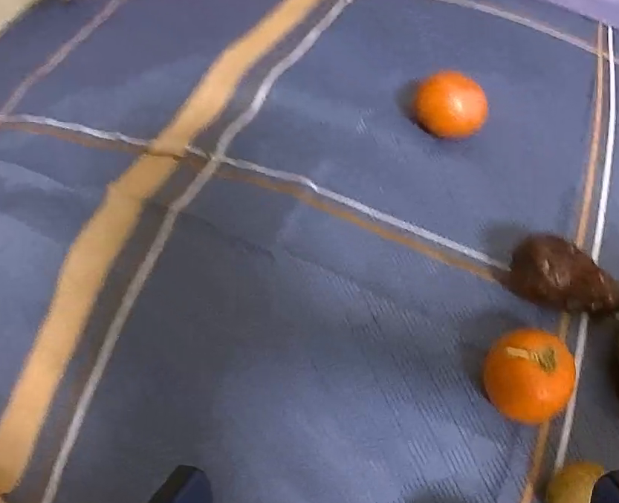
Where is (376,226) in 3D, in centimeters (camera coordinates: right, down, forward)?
(3.0, -1.1, 20.7)

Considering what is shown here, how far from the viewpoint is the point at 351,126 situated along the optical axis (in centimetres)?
24.1

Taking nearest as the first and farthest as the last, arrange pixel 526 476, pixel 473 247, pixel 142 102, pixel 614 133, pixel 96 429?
1. pixel 526 476
2. pixel 96 429
3. pixel 473 247
4. pixel 614 133
5. pixel 142 102

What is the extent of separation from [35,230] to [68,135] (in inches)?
2.98

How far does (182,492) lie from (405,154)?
0.19 metres

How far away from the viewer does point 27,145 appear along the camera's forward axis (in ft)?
0.90

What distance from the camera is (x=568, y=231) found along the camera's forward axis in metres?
0.20

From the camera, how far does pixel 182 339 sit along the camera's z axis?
188 millimetres

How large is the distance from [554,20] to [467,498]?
1.166 feet

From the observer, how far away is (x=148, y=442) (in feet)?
0.55

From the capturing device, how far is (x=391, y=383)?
0.17 meters

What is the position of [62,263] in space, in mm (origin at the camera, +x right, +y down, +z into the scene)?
(-131, 0, 216)

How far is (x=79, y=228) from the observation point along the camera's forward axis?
22.5 cm

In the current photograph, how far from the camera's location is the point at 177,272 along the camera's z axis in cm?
20.5

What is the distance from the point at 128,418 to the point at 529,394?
159 mm

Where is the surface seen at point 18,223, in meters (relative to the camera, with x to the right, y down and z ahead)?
(-0.177, -0.025, 0.236)

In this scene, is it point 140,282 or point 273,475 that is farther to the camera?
point 140,282

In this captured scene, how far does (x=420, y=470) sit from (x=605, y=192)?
0.18 metres

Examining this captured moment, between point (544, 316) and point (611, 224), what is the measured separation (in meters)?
0.07

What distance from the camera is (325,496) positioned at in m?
0.15

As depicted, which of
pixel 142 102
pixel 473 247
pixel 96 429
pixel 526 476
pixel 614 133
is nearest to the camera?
pixel 526 476

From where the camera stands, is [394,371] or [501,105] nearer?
[394,371]

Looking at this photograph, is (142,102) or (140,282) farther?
(142,102)
